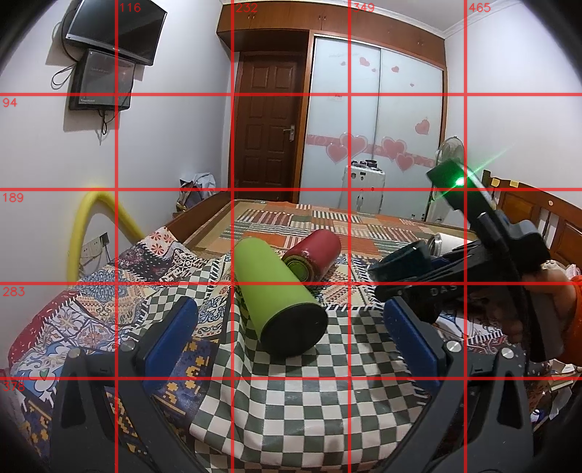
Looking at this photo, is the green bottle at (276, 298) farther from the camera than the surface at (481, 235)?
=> Yes
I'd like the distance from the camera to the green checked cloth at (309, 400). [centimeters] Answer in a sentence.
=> The green checked cloth at (309, 400) appears at a camera distance of 14.7 cm.
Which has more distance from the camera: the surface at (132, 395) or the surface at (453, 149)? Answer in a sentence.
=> In this photo, of the surface at (453, 149) and the surface at (132, 395), the more distant one is the surface at (453, 149).
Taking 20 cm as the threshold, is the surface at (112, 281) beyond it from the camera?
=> Yes
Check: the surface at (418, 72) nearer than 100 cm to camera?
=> No
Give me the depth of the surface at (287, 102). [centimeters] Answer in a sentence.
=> In this image, the depth of the surface at (287, 102) is roughly 241.6 cm.
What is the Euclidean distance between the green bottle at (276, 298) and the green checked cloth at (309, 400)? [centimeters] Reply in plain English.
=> Straight-line distance, the green bottle at (276, 298) to the green checked cloth at (309, 400): 9.5 cm.
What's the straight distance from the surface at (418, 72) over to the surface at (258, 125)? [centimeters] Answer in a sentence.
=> Going straight from the surface at (418, 72) to the surface at (258, 125) covers 203.9 cm.
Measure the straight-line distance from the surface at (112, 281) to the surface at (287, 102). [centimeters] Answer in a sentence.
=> The distance of the surface at (112, 281) from the surface at (287, 102) is about 271.2 cm.
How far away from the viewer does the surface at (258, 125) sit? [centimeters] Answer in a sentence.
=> From the lens, the surface at (258, 125) is about 255.7 cm away.
